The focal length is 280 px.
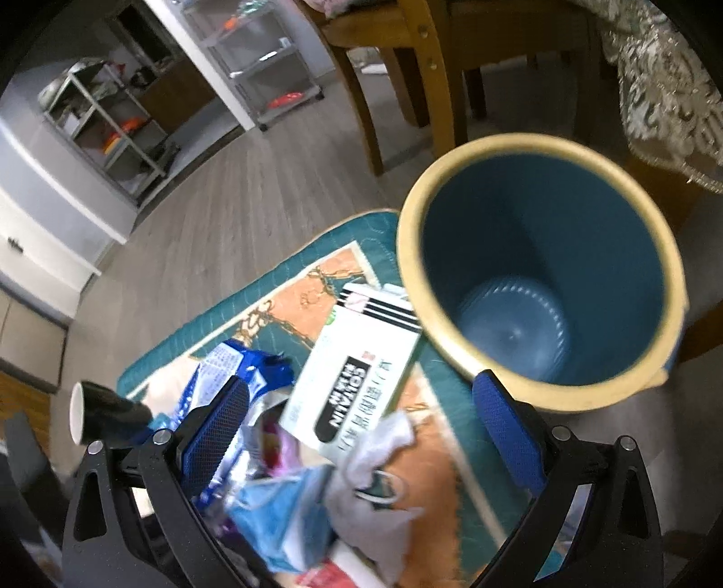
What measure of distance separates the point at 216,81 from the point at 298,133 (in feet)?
2.01

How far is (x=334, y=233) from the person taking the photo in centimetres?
27.9

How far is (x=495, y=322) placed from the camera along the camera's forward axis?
393 mm

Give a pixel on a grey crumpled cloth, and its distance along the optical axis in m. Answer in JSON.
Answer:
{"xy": [359, 519], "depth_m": 0.133}

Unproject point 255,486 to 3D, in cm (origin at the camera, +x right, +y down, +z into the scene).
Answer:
(-7.6, 13.4, 15.4)

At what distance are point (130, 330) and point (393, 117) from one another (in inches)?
48.53

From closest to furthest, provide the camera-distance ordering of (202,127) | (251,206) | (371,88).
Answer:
1. (251,206)
2. (371,88)
3. (202,127)

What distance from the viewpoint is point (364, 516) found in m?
0.13

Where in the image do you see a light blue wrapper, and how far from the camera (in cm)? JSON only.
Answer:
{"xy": [288, 516], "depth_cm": 13.4}

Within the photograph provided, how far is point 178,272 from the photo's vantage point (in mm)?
807

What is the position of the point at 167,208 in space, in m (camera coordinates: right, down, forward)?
(-1.046, -0.482, 1.165)

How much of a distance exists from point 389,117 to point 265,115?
676 mm

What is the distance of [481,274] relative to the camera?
1.293ft

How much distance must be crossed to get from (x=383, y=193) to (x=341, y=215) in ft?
0.36

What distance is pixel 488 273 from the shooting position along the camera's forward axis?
1.310 feet

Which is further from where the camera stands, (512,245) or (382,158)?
(382,158)

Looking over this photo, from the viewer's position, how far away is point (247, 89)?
996 millimetres

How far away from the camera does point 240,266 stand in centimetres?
68.0

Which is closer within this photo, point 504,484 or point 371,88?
point 504,484
